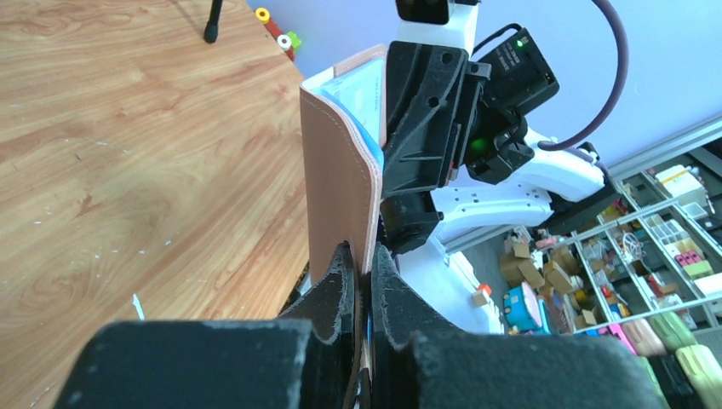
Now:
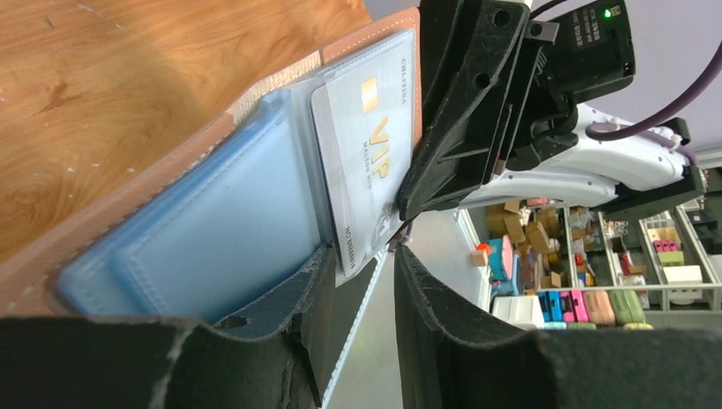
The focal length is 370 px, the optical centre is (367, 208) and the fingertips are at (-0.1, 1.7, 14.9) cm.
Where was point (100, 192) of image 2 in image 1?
[119, 270]
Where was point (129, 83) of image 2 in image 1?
[136, 189]
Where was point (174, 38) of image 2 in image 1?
[167, 152]
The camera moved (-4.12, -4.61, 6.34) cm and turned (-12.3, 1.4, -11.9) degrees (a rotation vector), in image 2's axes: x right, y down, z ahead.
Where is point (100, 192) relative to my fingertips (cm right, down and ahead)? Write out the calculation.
In image 1: (119, 270)
Lens distortion: small
Without the rotation = (119, 270) rotated by (12.3, -1.4, 11.9) degrees = (106, 137)
Parallax in y = 137 − 192 = -55 px
Pixels from centre = 137 − 208 = -71 px
Depth = (focal length × move down − pixels from centre × move ahead) ÷ parallax = (370 × (-4.61) − (-71) × 6.34) ÷ (-55) = (-1705.7 − (-450.14)) ÷ (-55) = -1255.56 ÷ (-55) = 22.8 cm
Right of the camera ≈ -16.7 cm
Down from the camera ≈ -1.0 cm
From the fingertips = (right, down, depth) − fingertips = (-16.7, -1.0, 22.8) − (-0.1, 1.7, 14.9) = (-16.6, -2.7, 7.9) cm
Between the fingers? no
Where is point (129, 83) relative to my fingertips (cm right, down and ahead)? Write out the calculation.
In image 1: (136, 189)
Lens distortion: small
Without the rotation = (136, 189) rotated by (12.3, -1.4, 11.9) degrees = (129, 54)
Parallax in y = 54 − 83 = -29 px
Pixels from centre = 54 − 208 = -154 px
Depth = (focal length × move down − pixels from centre × move ahead) ÷ parallax = (370 × (-4.61) − (-154) × 6.34) ÷ (-29) = (-1705.7 − (-976.36)) ÷ (-29) = -729.34 ÷ (-29) = 25.1 cm
Right of the camera ≈ -16.4 cm
Down from the camera ≈ -8.6 cm
From the fingertips = (right, down, depth) − fingertips = (-16.4, -8.6, 25.1) − (-0.1, 1.7, 14.9) = (-16.3, -10.3, 10.2) cm
Between the fingers? no
